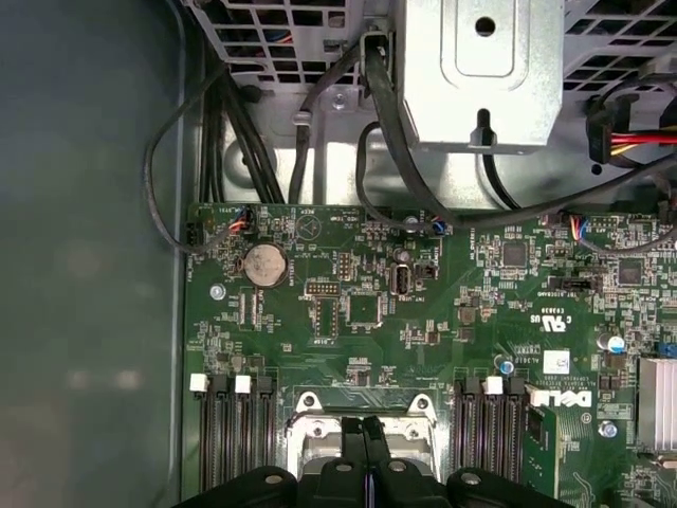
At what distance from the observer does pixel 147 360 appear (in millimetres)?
174

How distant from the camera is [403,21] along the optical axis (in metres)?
0.128

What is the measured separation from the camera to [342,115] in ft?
0.722

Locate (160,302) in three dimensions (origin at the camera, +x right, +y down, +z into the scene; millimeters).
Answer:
(-80, 19, 186)

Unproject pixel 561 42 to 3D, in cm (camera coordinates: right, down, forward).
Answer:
(6.7, -6.5, 12.5)

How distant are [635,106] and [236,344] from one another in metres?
0.241

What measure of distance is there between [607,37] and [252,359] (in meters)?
0.205

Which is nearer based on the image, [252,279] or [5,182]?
[5,182]

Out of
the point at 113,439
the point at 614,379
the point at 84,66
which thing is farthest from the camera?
the point at 614,379

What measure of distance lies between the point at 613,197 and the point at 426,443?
0.160m

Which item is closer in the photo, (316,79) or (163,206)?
(163,206)

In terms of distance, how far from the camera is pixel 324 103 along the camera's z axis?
0.218 metres

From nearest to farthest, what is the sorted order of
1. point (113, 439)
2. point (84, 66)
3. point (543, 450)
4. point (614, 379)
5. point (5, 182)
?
point (5, 182)
point (84, 66)
point (113, 439)
point (543, 450)
point (614, 379)

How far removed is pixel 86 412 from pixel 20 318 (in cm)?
4.5

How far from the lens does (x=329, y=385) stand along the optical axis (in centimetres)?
20.6

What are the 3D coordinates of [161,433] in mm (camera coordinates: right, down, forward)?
(-81, 80, 189)

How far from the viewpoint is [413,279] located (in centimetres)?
20.6

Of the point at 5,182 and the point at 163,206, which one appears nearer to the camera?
the point at 5,182

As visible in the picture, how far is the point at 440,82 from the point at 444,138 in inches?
0.67

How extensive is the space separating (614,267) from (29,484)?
0.802ft

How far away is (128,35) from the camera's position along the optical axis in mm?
151

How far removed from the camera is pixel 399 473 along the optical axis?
0.105 meters

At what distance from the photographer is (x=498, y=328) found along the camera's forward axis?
0.206 metres
